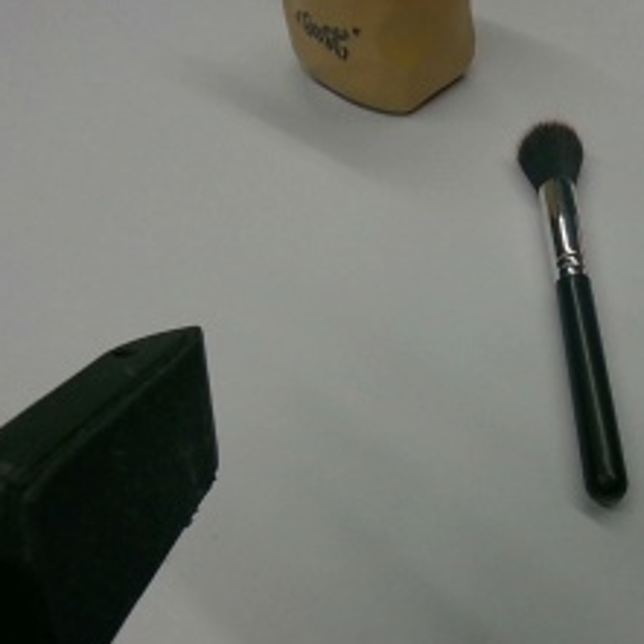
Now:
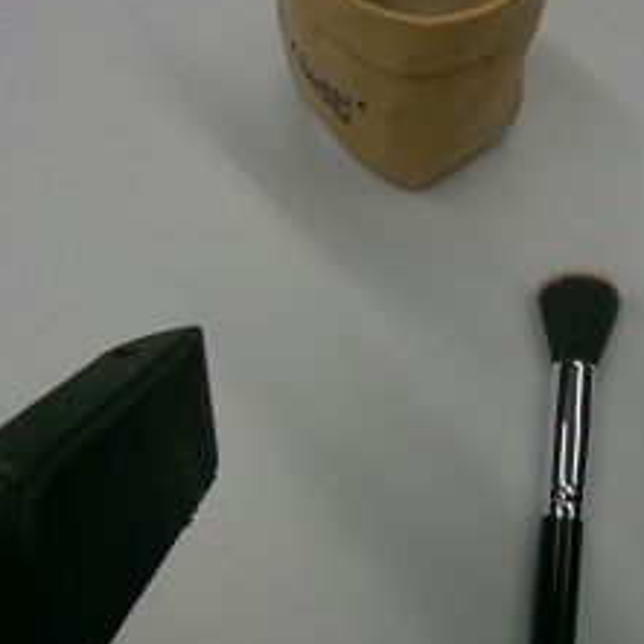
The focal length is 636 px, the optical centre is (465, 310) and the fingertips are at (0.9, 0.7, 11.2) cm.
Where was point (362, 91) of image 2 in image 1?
[355, 17]
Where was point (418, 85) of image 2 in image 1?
out of view
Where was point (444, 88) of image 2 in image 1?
[415, 0]
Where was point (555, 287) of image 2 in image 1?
[528, 140]
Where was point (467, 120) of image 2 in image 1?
[437, 39]
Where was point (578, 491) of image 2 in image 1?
[580, 260]
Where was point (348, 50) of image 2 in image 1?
out of view
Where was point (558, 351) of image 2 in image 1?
[540, 180]
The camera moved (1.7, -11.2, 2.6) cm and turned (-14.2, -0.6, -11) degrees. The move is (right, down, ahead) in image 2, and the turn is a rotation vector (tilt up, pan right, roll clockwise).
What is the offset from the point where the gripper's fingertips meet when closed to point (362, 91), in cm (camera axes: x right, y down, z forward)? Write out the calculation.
Match in image 1: (355, 17)
Lens distortion: small
With the camera's turn undone = (355, 17) rotated by (14.2, 0.6, 11) degrees = (428, -221)
Parallax in y = -221 − 91 = -312 px
Pixels from centre = -221 − 310 = -531 px
Depth = (focal length × move down − pixels from centre × move ahead) ÷ parallax = (636 × (-11.2) − (-531) × 2.6) ÷ (-312) = (-7123.2 − (-1380.6)) ÷ (-312) = -5742.6 ÷ (-312) = 18.4 cm
Right of the camera = (x − centre x) × depth ÷ focal length = (362 − 465) × 18.4 ÷ 636 = -3.0 cm
Down from the camera = (y − centre y) × depth ÷ focal length = (91 − 310) × 18.4 ÷ 636 = -6.3 cm
From the fingertips = (right, down, depth) − fingertips = (-3.0, -6.3, 18.4) − (0.9, 0.7, 11.2) = (-3.9, -7.0, 7.2) cm
If I closed now, would that point be between the fingertips? no
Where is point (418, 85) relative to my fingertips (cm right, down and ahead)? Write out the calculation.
Match in image 1: out of view, so can't triangulate
Depth by eye ≈ 17.3 cm
Right of the camera = (x − centre x) × depth ÷ focal length = (418 − 465) × 17.3 ÷ 636 = -1.3 cm
Down from the camera = (y − centre y) × depth ÷ focal length = (85 − 310) × 17.3 ÷ 636 = -6.1 cm
From the fingertips = (right, down, depth) − fingertips = (-1.3, -6.1, 17.3) − (0.9, 0.7, 11.2) = (-2.2, -6.8, 6.1) cm
If I closed now, would that point be between the fingertips? no
